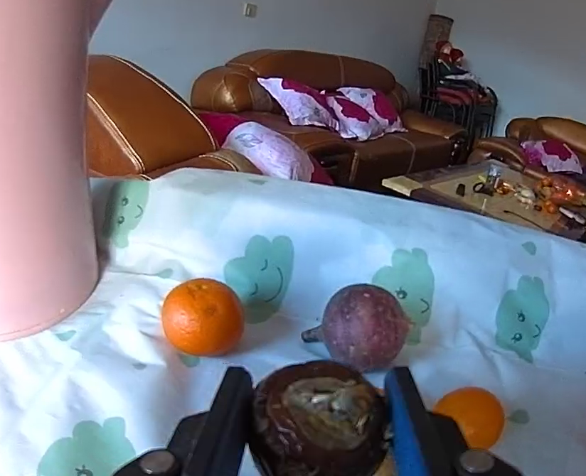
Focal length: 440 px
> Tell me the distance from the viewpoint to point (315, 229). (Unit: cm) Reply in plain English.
The distance from the camera to point (315, 229) is 29.3 cm.
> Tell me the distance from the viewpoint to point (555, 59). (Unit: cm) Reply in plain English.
The distance from the camera to point (555, 59) is 345.0 cm.
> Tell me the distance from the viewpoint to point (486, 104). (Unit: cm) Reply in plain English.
The distance from the camera to point (486, 104) is 379.8 cm.
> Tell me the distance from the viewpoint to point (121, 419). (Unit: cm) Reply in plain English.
The distance from the camera to point (121, 419) is 17.8 cm.
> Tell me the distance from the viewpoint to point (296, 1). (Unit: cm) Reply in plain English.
The distance from the camera to point (296, 1) is 279.4 cm.
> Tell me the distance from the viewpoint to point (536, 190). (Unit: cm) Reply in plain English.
The distance from the camera to point (536, 190) is 194.0 cm.
